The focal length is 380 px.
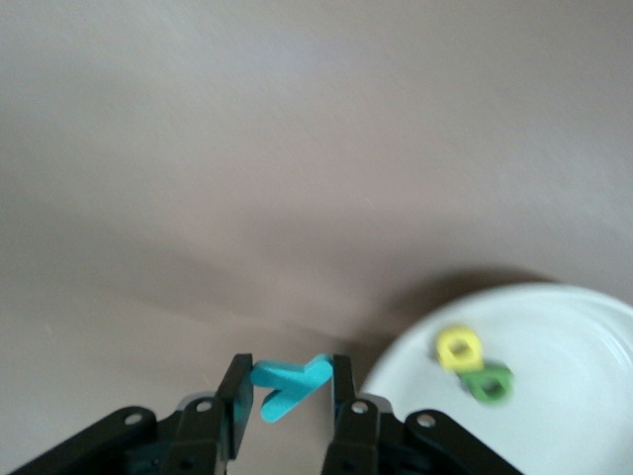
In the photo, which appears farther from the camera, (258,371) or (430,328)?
(430,328)

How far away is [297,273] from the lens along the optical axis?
0.736 ft

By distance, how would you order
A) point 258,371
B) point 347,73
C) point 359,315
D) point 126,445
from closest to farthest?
point 126,445 < point 258,371 < point 347,73 < point 359,315

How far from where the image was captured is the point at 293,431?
25.0cm

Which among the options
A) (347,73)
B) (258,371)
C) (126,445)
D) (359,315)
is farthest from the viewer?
(359,315)

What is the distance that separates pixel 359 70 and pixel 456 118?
0.057 m

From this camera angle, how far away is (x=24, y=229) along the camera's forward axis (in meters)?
0.219

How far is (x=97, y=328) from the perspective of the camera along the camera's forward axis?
234 millimetres

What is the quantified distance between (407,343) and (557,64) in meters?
0.167

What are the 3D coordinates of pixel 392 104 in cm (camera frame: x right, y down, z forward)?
(3.9, -7.1, 20.2)

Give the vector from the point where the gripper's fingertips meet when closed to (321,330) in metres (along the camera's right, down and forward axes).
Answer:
(0.013, -0.005, 0.069)

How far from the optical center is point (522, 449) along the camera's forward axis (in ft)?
0.805

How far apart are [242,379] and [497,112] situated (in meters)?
0.183

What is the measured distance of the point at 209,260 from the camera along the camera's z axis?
0.223 m

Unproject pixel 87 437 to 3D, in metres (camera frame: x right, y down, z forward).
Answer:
(-0.062, 0.054, 0.102)

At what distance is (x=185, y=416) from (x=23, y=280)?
18.1 centimetres

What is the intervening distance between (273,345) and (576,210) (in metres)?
0.193

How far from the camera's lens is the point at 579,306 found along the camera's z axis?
0.212m

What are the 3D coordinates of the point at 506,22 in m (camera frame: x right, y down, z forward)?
(0.096, -0.110, 0.193)

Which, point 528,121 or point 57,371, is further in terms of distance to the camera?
point 57,371

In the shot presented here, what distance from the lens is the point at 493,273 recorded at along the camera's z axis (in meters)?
0.223

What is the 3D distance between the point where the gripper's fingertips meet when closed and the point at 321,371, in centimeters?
2.0

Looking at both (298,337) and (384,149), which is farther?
(298,337)

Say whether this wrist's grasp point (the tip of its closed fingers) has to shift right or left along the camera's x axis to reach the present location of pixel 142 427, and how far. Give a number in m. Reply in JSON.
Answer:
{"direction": "left", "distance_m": 0.039}

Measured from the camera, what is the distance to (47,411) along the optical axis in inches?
9.75

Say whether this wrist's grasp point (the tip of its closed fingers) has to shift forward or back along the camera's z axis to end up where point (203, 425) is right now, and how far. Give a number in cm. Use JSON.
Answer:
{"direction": "back", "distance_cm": 5.6}

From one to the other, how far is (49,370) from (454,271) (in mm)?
259
